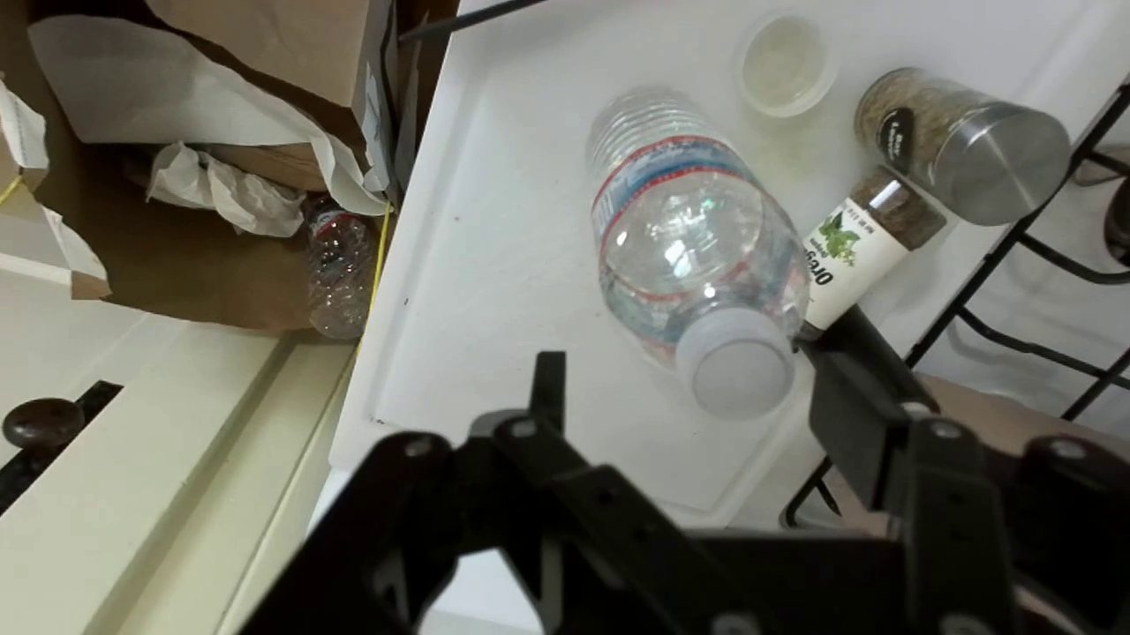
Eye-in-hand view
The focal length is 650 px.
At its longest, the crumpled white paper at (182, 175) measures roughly 13.7 cm.
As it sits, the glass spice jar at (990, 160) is 9.6 cm tall.
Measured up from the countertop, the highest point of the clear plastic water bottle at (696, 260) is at 19.9 cm.
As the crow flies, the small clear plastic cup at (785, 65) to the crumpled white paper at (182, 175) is 44.4 cm.
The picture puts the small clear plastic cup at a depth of 30.1 cm.
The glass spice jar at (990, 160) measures 4.5 cm across.
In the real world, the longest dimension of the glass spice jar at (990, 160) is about 9.7 cm.
